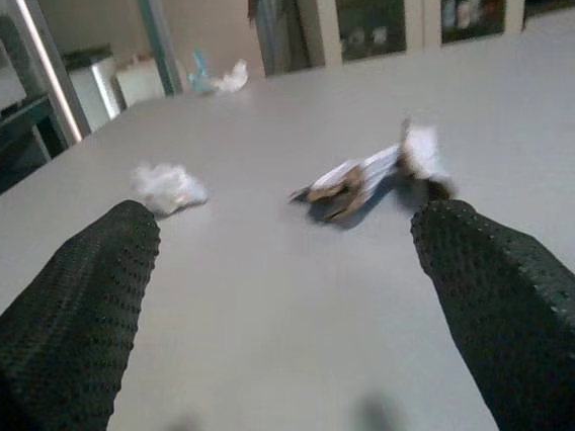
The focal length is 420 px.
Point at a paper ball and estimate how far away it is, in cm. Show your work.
Location: (168, 186)
Edges: (134, 189), (204, 189)
Apparent span = 204 - 134 = 70 px
True span ~ 6.3 cm
Depth = focal length * true span / apparent span = 420 * 6.3 / 70 = 37.8 cm
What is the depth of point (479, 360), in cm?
7.7
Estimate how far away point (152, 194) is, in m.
0.363
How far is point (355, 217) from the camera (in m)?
0.301
